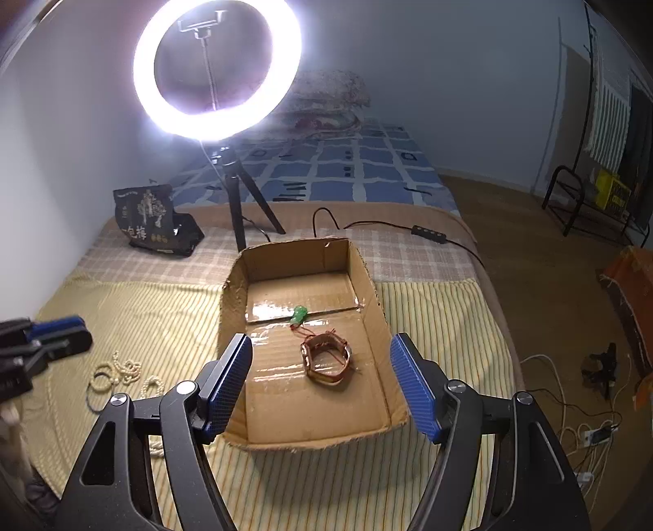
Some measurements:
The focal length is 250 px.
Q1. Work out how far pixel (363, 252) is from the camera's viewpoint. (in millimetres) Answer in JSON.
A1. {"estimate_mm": 428}

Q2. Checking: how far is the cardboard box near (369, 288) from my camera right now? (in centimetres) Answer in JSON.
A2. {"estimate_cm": 29.7}

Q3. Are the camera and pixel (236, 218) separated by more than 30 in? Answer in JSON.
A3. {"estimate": false}

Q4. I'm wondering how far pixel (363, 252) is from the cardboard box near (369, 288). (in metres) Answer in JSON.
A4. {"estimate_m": 0.143}

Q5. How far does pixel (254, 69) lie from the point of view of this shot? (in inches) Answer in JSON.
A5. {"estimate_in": 9.5}

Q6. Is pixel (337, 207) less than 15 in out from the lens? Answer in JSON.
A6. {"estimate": false}

